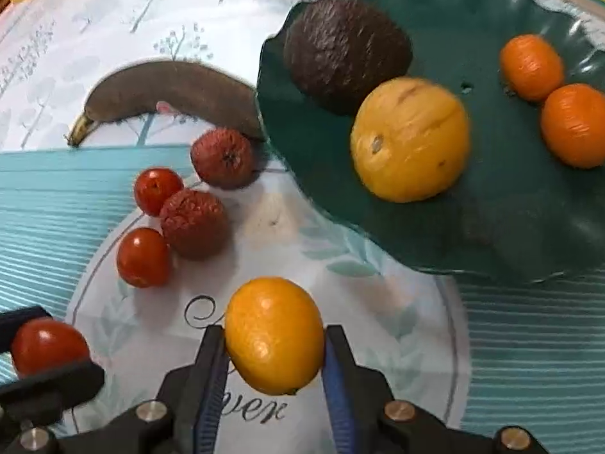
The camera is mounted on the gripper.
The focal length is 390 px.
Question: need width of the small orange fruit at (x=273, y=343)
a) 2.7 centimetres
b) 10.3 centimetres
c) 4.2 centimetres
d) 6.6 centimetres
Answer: a

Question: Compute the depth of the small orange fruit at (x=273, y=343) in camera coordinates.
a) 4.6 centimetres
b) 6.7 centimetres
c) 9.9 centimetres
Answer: c

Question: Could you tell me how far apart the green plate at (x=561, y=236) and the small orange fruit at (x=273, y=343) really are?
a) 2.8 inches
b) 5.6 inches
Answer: b

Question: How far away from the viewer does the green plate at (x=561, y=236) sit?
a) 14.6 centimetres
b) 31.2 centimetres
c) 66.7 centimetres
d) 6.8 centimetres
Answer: a

